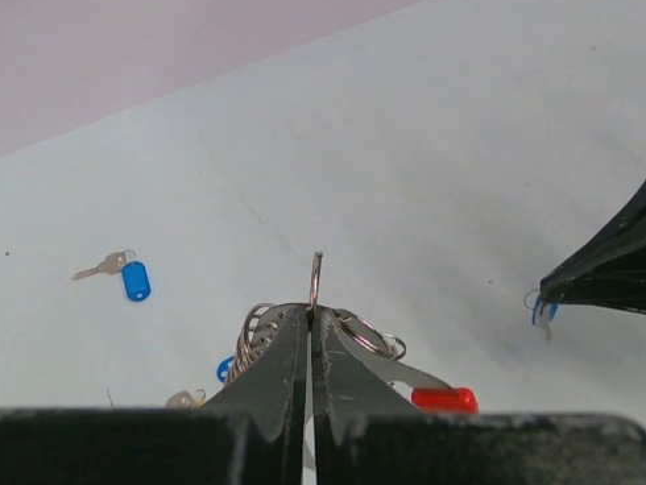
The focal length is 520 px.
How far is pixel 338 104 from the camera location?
634 millimetres

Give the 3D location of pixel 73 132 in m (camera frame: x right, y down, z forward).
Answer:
(-0.313, -0.138, 0.641)

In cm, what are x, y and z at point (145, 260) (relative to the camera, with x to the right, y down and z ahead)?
(-17.4, 1.8, 50.3)

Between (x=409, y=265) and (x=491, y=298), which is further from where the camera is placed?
(x=409, y=265)

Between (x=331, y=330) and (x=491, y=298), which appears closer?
(x=331, y=330)

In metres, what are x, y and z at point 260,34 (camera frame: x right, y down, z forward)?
(-0.083, -0.273, 0.683)

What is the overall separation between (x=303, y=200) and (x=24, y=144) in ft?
1.201

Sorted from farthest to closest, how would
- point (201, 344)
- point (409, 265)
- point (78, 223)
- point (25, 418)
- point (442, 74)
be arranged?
1. point (442, 74)
2. point (78, 223)
3. point (409, 265)
4. point (201, 344)
5. point (25, 418)

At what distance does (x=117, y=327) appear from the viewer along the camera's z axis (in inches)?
17.92

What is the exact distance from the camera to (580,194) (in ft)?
1.691

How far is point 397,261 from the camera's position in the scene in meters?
0.479

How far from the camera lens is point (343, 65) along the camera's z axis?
2.246ft

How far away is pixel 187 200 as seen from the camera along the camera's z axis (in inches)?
21.70

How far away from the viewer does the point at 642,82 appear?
2.035 ft

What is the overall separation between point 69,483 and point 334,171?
0.539 metres

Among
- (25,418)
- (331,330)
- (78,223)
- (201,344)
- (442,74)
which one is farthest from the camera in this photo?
(442,74)

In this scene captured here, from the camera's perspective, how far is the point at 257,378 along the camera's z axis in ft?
0.307

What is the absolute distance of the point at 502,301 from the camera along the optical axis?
1.456ft

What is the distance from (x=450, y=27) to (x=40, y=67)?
52.8cm

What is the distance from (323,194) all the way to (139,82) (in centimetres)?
29.5

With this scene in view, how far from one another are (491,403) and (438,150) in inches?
11.35

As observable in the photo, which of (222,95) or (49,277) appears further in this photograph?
(222,95)

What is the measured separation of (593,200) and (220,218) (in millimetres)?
373
